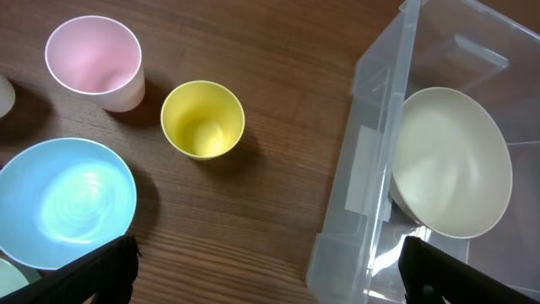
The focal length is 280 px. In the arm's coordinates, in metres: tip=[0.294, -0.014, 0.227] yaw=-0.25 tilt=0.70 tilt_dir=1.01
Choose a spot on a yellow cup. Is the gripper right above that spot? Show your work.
Yellow cup: pixel (202, 118)
Spot straight below the gripper: (219, 220)
Offset right in the picture: about -0.026 m
Offset up in the picture: about 0.120 m
Picture right, in the arm's axes = (cos(yaw), sin(yaw)) = (cos(-0.25), sin(-0.25)) = (0.969, -0.247)
Picture up, in the arm's axes = (-sin(yaw), cos(yaw)) = (0.247, 0.969)
Move = offset right * picture right + offset up * picture up = -0.026 * (0.969, -0.247) + 0.120 * (0.247, 0.969) = (0.004, 0.123) m
New position = tip + move = (0.294, -0.014) + (0.004, 0.123) = (0.298, 0.109) m
Distance to move = sqrt(0.004^2 + 0.123^2) = 0.123 m
Lined up (within 0.02 m)? 0.123 >= 0.02, so no
